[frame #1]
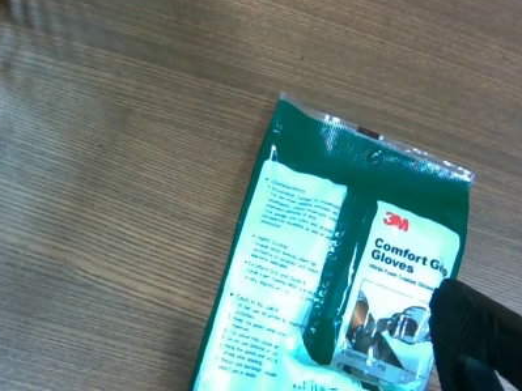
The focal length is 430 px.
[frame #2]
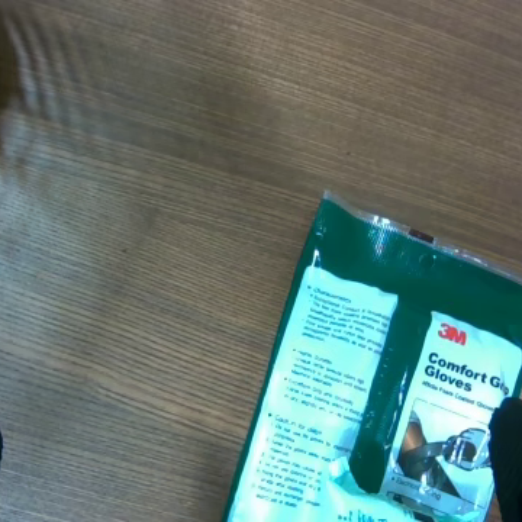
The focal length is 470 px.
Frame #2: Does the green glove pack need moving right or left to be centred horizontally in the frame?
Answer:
left
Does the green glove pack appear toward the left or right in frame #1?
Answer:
right
